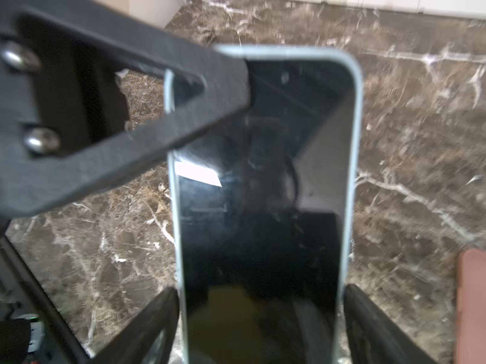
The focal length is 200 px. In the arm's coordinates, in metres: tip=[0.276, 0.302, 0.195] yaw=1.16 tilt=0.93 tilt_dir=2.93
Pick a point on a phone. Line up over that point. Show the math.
Phone: pixel (262, 188)
Going straight down, the gripper lands at: (261, 297)
Gap right in the picture: about 0.007 m
Gap up in the picture: about 0.038 m
Picture right, in the arm's axes = (cos(yaw), sin(yaw)) = (cos(1.16), sin(1.16)) = (0.399, 0.917)
Picture up, in the arm's axes = (-sin(yaw), cos(yaw)) = (-0.917, 0.399)
Move = gap right * picture right + gap up * picture up = 0.007 * (0.399, 0.917) + 0.038 * (-0.917, 0.399) = (-0.032, 0.022) m
Target = tip + move = (0.276, 0.302) + (-0.032, 0.022) = (0.244, 0.324) m
Length of the move = sqrt((-0.032)^2 + 0.022^2) = 0.039 m
Lined up already (within 0.02 m)? 0.039 >= 0.02, so no
